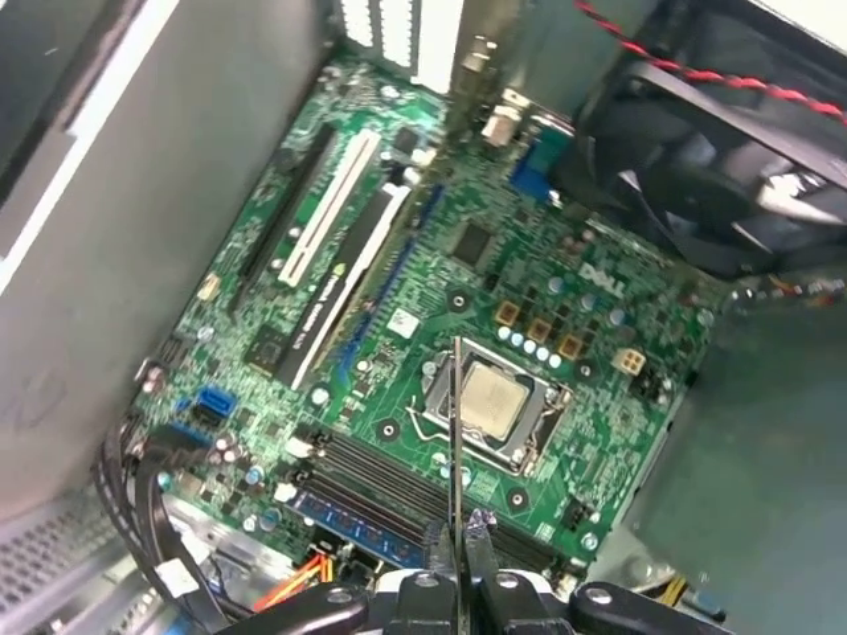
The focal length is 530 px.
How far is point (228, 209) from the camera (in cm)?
26.0
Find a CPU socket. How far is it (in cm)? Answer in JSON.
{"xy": [512, 409], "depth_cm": 26.4}
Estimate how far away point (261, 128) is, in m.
0.25
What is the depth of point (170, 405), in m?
0.26
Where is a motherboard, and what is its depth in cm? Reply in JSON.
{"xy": [392, 234], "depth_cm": 20.1}
